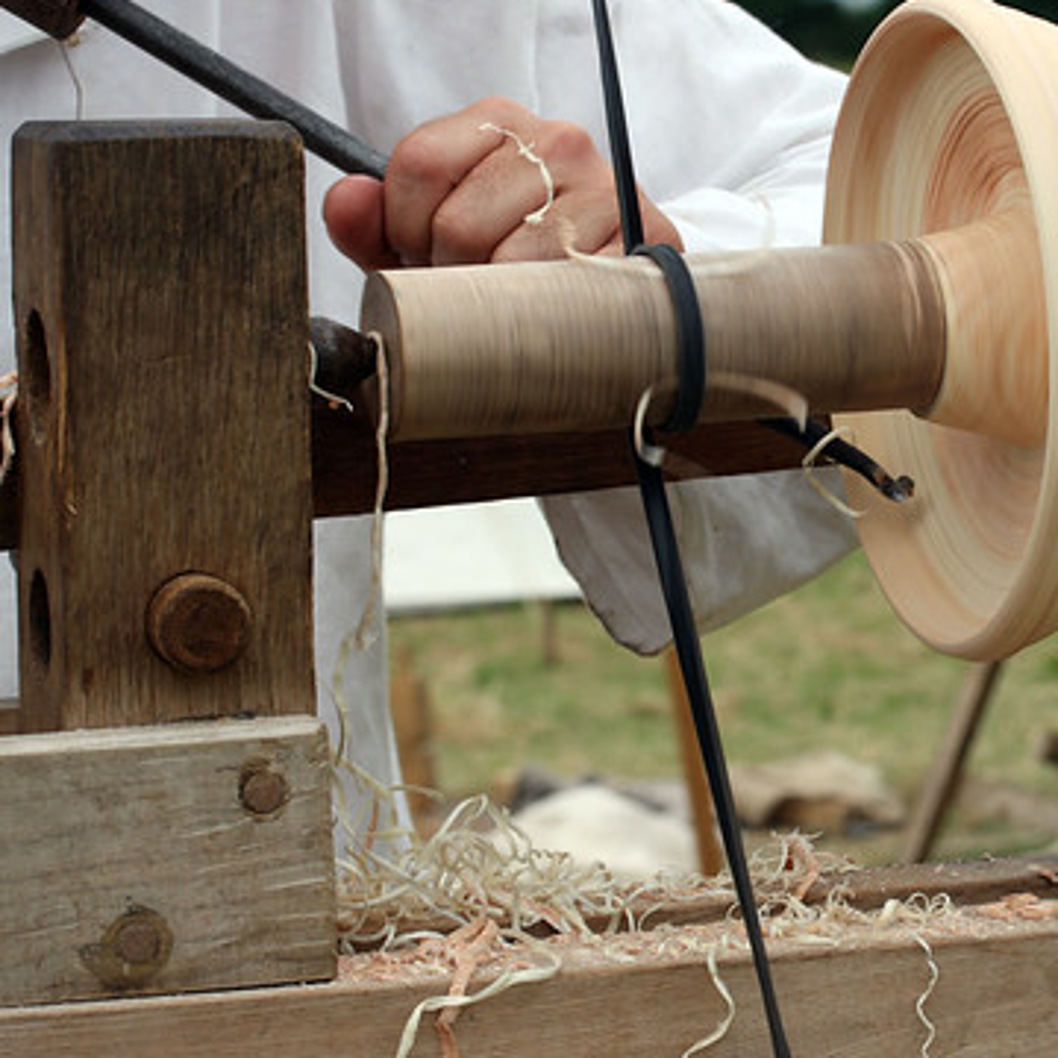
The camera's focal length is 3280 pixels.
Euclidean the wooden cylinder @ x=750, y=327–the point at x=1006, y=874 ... 22.3 centimeters
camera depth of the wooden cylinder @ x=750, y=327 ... 94.2 centimeters
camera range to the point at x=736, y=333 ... 94.0 centimeters
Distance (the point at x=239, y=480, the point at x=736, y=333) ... 14.7 centimeters
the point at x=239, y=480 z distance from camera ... 92.9 centimeters
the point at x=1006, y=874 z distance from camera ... 106.0 centimeters
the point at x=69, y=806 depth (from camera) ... 89.8 centimeters
